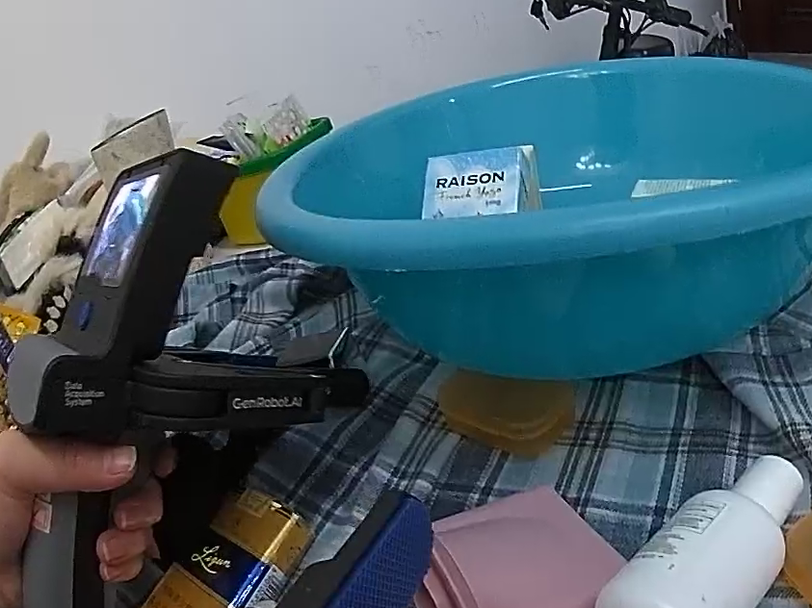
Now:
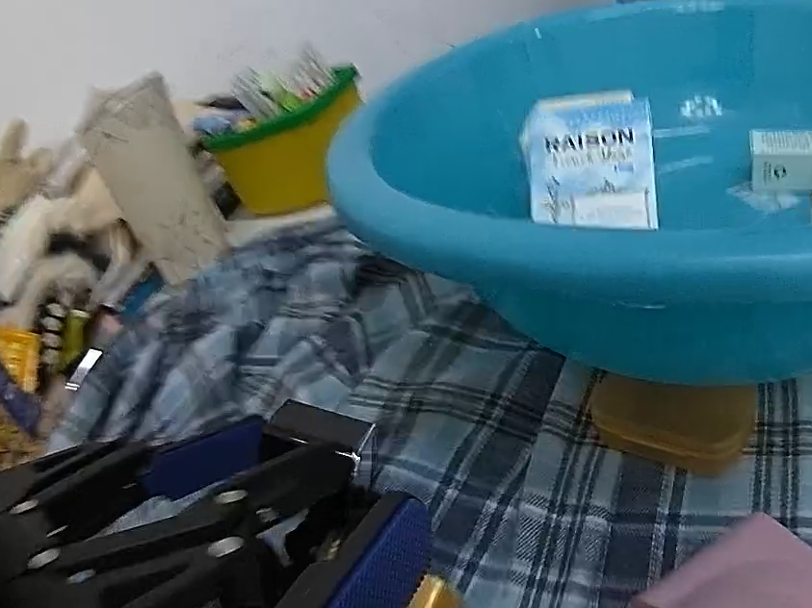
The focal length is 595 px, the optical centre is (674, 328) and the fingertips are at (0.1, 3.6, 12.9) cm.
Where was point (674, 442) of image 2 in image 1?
[498, 426]
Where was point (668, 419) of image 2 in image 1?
[502, 409]
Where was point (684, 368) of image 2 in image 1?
[514, 357]
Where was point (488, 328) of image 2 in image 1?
[389, 336]
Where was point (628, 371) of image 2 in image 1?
[475, 365]
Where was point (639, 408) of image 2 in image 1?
[485, 402]
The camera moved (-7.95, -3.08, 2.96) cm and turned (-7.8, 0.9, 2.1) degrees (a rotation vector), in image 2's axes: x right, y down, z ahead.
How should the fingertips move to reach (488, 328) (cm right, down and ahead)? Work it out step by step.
Same point in image 1: (389, 336)
Lens distortion: too large to triangulate
Depth: about 27.0 cm
Right of the camera: about -8.7 cm
Down from the camera: about 0.0 cm
From the fingertips = (right, down, depth) - fingertips = (-8.7, 0.0, 27.0) - (0.1, 3.6, 12.9) = (-8.8, -3.6, 14.1) cm
Would closing now pinch that exact spot? no
